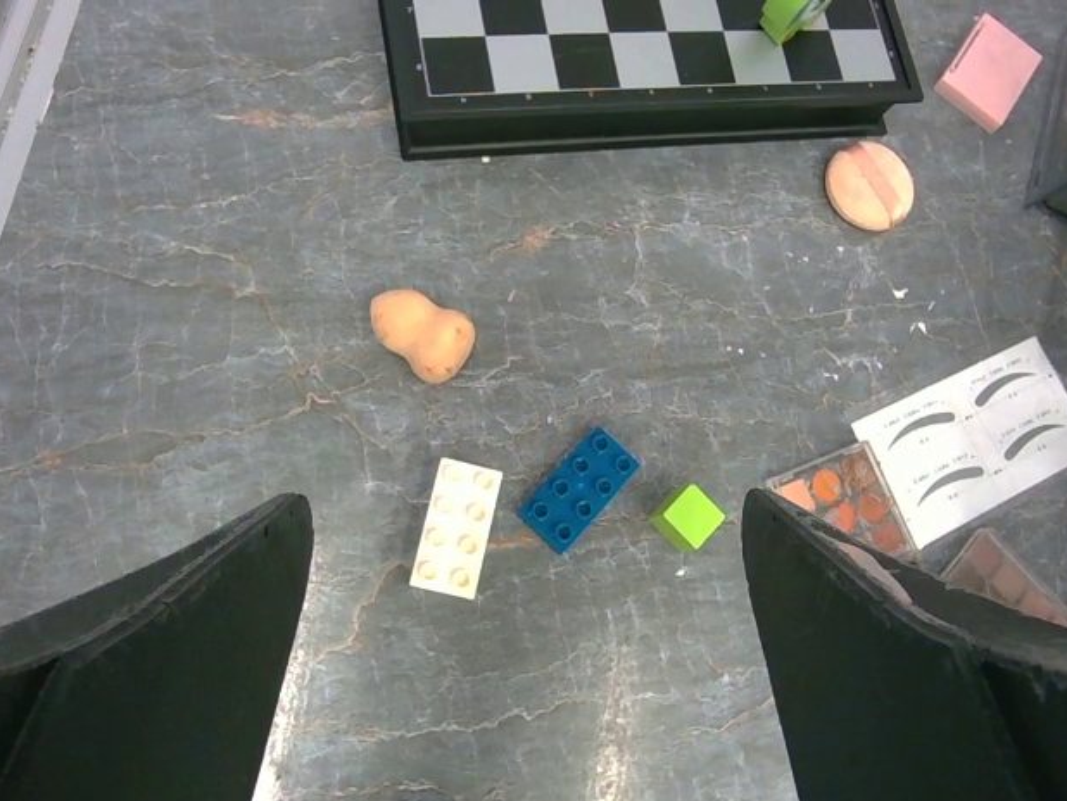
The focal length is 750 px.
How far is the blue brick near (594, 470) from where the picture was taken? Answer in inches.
~15.3 in

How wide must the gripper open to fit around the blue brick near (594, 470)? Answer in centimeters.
~3.1 cm

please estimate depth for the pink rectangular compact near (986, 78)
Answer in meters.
~0.500 m

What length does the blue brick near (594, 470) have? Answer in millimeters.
~64 mm

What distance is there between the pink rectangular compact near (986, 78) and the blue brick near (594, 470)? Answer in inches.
~15.4 in

